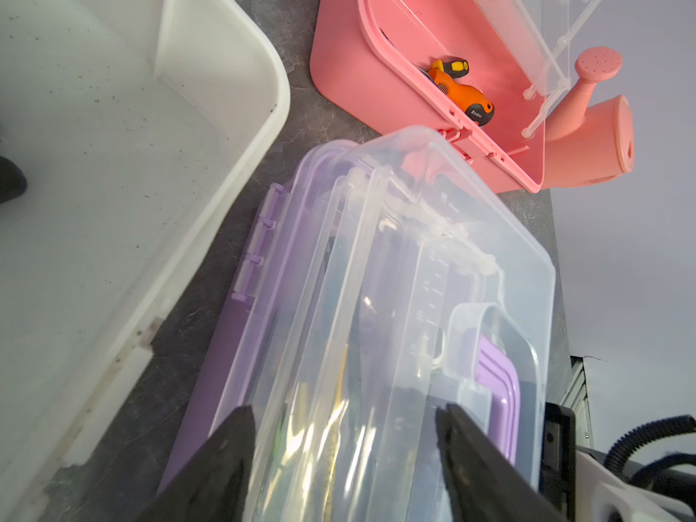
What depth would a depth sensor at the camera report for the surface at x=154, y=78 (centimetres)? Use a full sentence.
From the viewpoint of this photo, the surface at x=154, y=78 is 15.2 centimetres away.
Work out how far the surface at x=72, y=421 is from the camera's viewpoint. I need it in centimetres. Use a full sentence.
Seen from the camera, the surface at x=72, y=421 lies at a depth of 7.8 centimetres.
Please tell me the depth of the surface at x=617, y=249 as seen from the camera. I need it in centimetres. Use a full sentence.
In camera coordinates, the surface at x=617, y=249 has a depth of 52.8 centimetres.
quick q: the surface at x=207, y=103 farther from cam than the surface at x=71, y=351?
yep
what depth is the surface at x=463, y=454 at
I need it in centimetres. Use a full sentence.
The distance between the lens and the surface at x=463, y=454 is 8.0 centimetres.
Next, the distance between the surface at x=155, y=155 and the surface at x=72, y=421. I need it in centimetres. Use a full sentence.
A straight line from the surface at x=155, y=155 to the surface at x=72, y=421 would be 12.2 centimetres long.
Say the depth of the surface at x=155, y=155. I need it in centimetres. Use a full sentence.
The surface at x=155, y=155 sits 15.2 centimetres from the camera.
